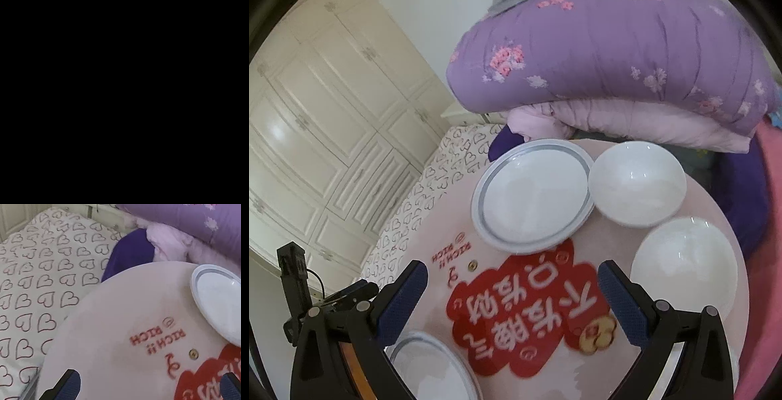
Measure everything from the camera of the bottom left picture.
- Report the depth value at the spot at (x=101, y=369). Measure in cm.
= 22.6
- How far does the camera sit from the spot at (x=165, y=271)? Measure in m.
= 0.364
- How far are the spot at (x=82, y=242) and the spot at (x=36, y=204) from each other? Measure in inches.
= 29.0
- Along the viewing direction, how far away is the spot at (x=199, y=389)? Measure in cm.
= 22.2
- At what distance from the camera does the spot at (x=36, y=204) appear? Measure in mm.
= 1306
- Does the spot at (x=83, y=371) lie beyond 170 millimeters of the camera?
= yes
